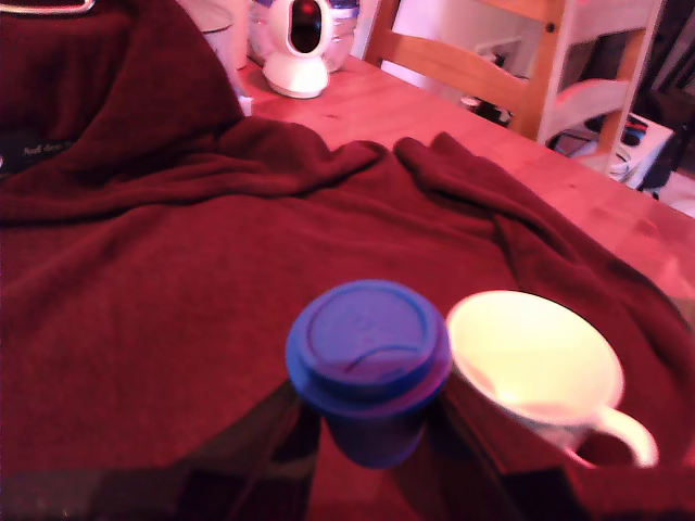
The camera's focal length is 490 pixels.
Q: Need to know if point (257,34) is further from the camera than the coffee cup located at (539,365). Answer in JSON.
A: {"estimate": true}
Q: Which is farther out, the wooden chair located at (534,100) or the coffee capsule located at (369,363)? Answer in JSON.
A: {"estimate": "wooden chair"}
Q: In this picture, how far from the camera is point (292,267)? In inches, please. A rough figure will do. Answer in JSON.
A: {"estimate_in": 15}
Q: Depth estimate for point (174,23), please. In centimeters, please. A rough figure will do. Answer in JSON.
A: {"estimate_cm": 37}
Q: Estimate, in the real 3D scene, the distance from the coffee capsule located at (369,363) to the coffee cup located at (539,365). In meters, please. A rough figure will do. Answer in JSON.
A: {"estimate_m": 0.22}
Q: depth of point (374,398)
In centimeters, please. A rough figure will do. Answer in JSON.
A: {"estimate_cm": 9}
